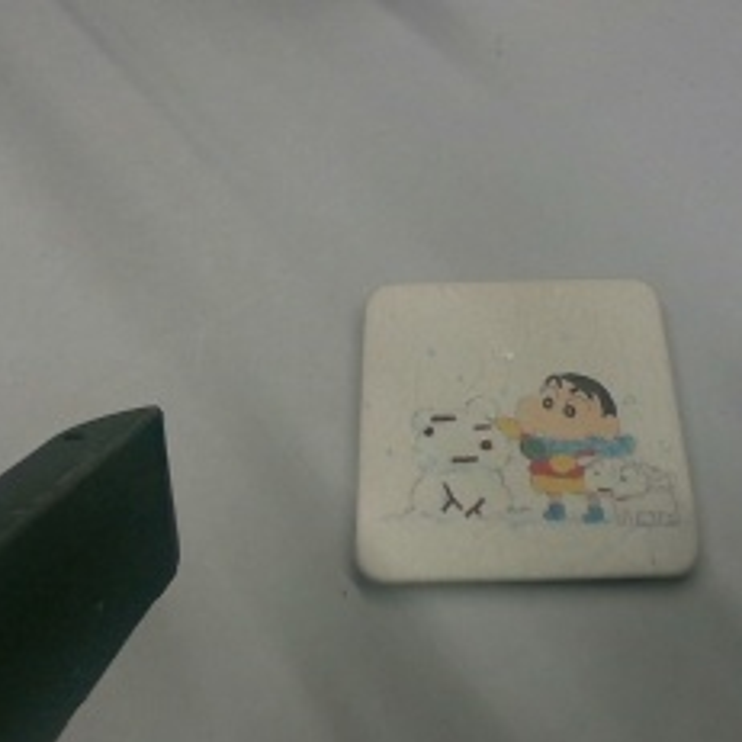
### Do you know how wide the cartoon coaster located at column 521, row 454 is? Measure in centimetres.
The cartoon coaster located at column 521, row 454: about 5.7 cm.

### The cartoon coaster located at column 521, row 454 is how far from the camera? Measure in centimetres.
It's about 12.4 cm away.

